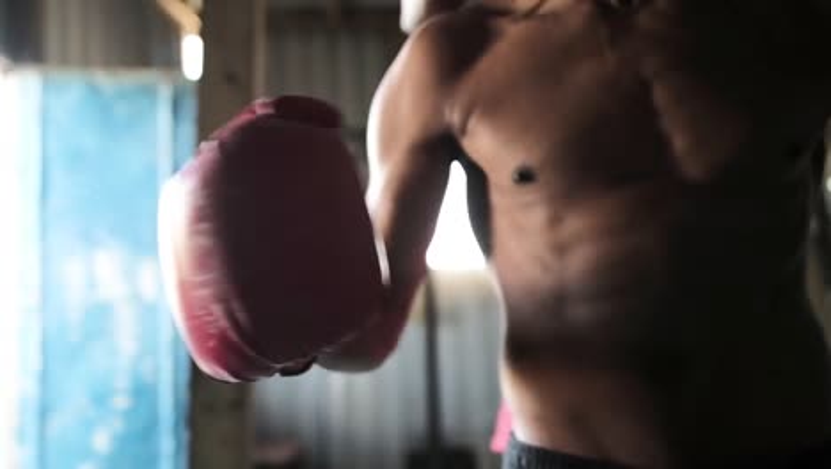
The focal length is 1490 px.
Depth reading at the red boxing glove, in m? Round it. Return JSON. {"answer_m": 1.1}
Distance, the red boxing glove seen at (270, 242) to point (517, 386), in m? Round it. Return JSON. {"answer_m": 0.3}
Point (625, 86) — depth, in m? Round it. Return JSON. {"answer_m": 1.2}
